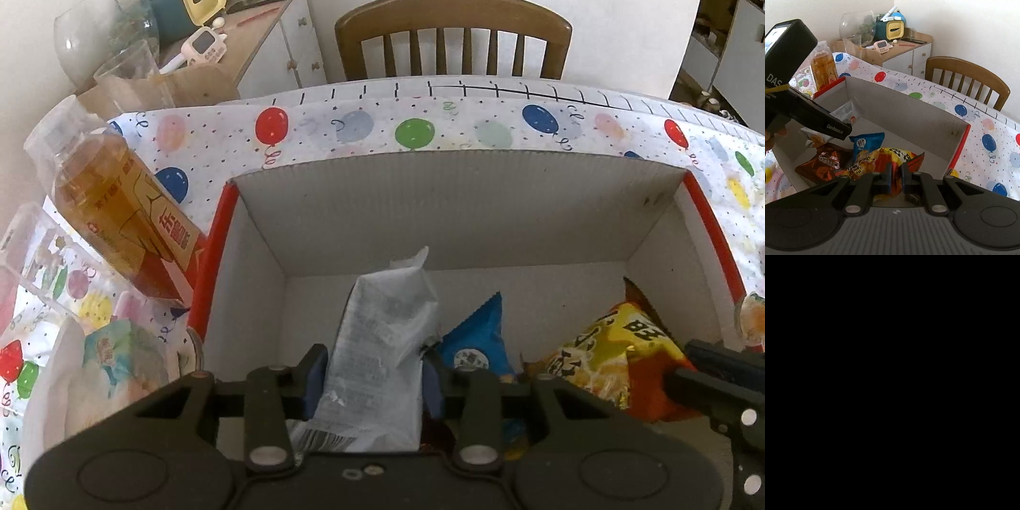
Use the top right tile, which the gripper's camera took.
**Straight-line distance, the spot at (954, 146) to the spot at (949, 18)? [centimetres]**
95.9

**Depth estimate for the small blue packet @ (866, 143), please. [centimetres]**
25.6

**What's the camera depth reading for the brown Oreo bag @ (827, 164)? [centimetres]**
21.9

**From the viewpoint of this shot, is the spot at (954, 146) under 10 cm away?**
No

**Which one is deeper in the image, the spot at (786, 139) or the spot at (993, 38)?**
spot at (993, 38)

